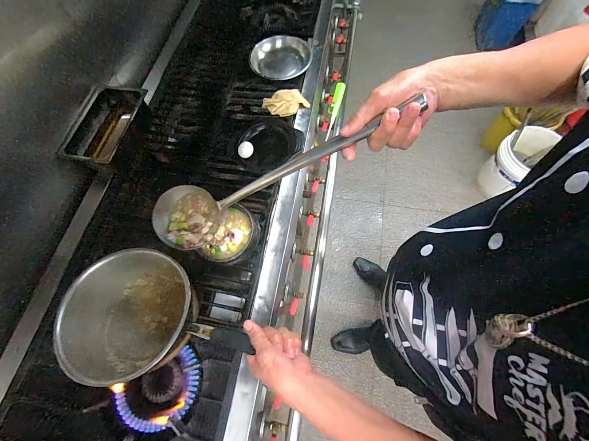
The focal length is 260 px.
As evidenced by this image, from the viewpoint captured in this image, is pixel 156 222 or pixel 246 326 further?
pixel 156 222

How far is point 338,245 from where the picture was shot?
4.796 feet

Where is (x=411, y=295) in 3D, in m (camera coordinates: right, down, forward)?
(0.159, 0.102, 0.357)

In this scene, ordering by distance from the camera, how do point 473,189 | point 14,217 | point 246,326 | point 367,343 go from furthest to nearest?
1. point 473,189
2. point 367,343
3. point 14,217
4. point 246,326

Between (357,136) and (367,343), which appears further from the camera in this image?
(367,343)

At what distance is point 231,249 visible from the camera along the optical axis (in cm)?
62.1

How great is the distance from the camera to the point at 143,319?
56.1 centimetres

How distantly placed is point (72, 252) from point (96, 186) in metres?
0.216

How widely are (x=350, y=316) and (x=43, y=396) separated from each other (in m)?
1.124

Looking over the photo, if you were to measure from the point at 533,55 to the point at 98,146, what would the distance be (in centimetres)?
106.7

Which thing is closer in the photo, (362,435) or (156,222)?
(362,435)

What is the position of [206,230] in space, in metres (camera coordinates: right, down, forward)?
(-0.181, 0.020, 0.539)

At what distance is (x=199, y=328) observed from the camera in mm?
458

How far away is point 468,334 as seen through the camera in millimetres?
290

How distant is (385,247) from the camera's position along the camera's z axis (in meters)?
1.441

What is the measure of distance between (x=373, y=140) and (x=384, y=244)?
118.1 centimetres

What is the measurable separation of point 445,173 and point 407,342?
1.513 metres

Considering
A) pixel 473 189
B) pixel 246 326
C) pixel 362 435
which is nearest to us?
pixel 362 435

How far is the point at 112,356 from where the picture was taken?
51.1 cm

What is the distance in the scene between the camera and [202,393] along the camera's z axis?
58.9 cm

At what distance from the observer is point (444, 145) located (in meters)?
1.585

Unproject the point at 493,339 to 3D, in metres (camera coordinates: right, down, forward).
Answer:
(0.185, 0.111, 0.246)

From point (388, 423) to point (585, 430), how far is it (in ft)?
0.798
